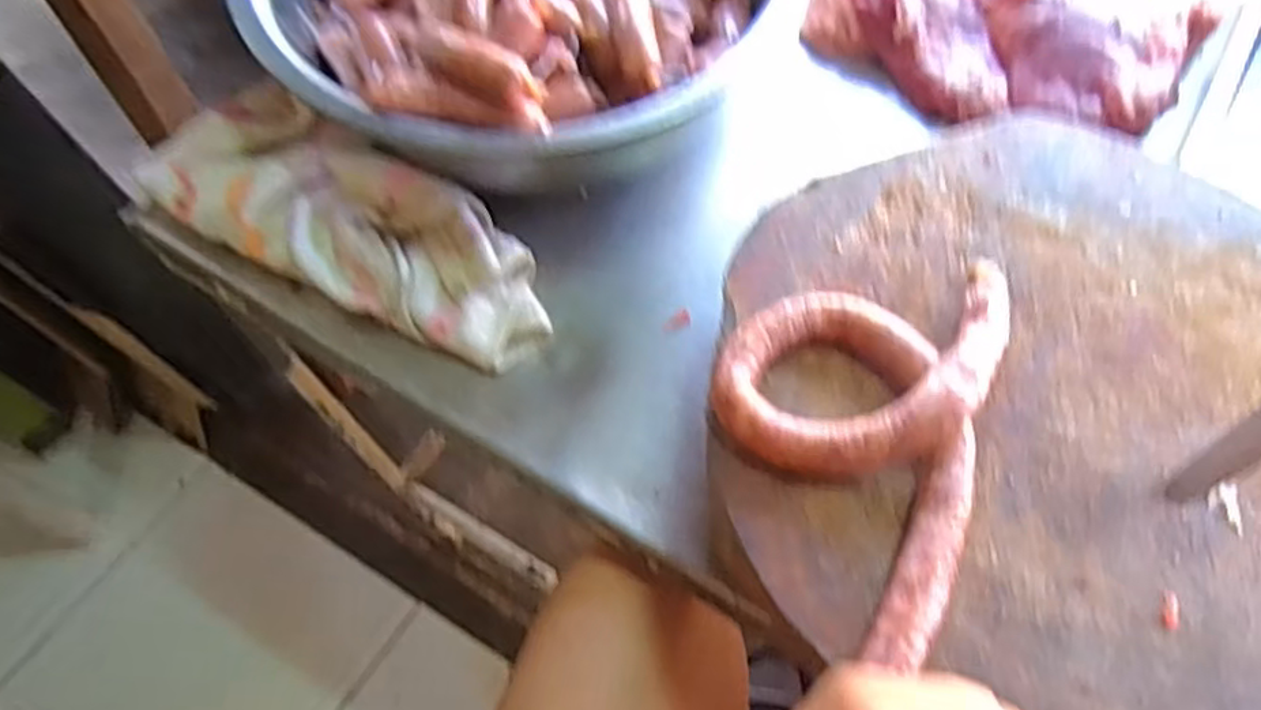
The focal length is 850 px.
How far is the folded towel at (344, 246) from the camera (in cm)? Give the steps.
Endpoints: (174, 134), (550, 338)
Physical span ≈ 29.2 cm
Apparent span = √((550 − 174)² + (338 − 134)²) = 428 px
Depth = focal length × physical span ÷ apparent span = 850 × 29.2 ÷ 428 = 58.0 cm
